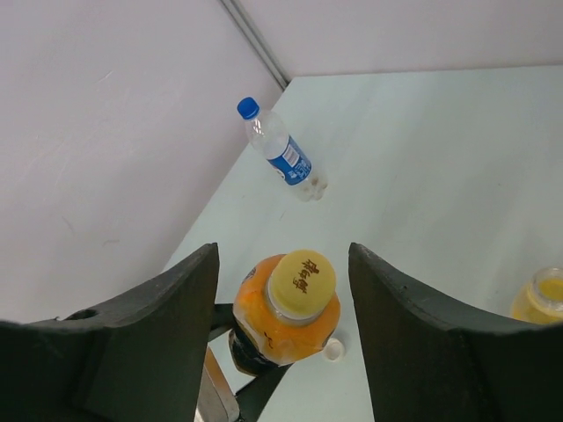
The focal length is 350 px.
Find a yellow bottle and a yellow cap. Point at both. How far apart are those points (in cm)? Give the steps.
Yellow bottle: pixel (538, 303), depth: about 23.7 cm
Yellow cap: pixel (302, 285), depth: about 16.7 cm
Offset in the image plane: about 17.1 cm
Depth offset = 23.7 - 16.7 = 7.0 cm
Straight-line distance = sqrt(offset in the image plane^2 + depth offset^2) = sqrt(17.1^2 + 7.0^2) = 18.5 cm
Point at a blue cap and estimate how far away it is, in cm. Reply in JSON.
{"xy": [249, 109], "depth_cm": 51.2}
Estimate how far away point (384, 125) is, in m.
0.671
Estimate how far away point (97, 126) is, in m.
0.693
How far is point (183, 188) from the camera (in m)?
0.864
